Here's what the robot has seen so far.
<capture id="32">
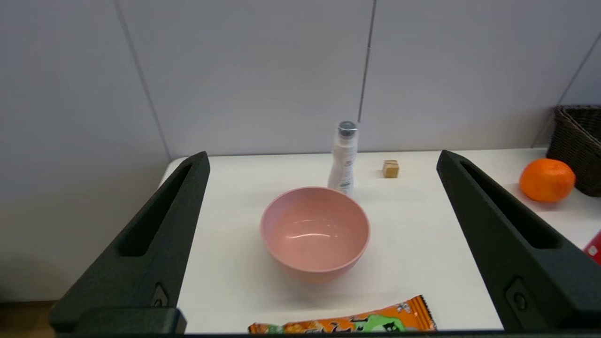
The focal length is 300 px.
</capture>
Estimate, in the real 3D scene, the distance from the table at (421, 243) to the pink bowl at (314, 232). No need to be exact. That's roughly 7 inches.
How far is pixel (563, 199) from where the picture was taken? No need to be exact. Roughly 22 inches from the viewpoint.
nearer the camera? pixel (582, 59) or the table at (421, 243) It's the table at (421, 243).
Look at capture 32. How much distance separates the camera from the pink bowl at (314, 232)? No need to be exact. The pink bowl at (314, 232) sits about 19 inches away.
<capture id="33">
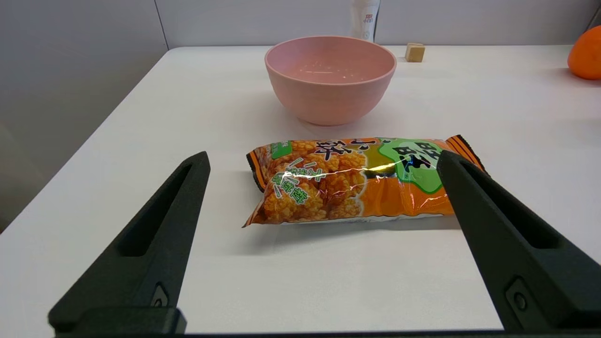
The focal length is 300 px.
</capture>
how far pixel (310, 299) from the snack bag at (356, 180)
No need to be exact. My estimate is 4 inches.
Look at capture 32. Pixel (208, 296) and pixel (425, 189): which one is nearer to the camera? The nearer one is pixel (208, 296).
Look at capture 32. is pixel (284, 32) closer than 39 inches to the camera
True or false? true
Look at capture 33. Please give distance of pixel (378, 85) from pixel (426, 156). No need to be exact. My estimate is 4 inches.
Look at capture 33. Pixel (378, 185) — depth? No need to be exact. 9 inches, roughly.
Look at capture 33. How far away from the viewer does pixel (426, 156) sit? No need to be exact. About 10 inches.
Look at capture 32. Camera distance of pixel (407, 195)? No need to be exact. It's roughly 22 inches from the lens.
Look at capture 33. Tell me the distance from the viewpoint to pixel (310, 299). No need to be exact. Somewhere near 8 inches.
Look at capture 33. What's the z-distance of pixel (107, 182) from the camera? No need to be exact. I'd estimate 12 inches.
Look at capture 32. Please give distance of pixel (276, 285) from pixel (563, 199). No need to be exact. Roughly 21 inches.
